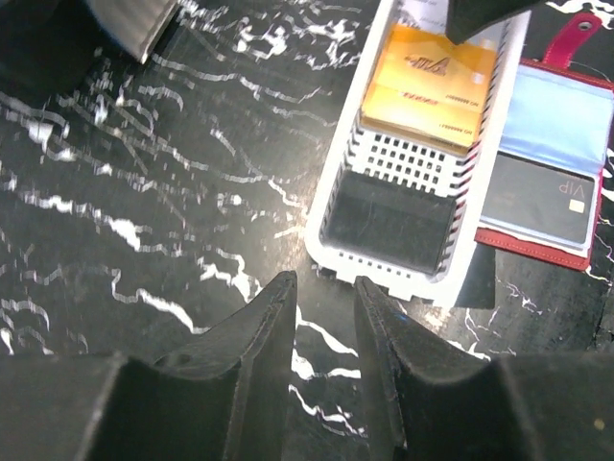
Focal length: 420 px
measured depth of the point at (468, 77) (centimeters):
30.7
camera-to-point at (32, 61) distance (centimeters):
29.4
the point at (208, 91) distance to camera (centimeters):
33.9
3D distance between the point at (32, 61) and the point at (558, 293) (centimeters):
41.0
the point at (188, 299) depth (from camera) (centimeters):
30.6
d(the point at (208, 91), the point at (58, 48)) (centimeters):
10.5
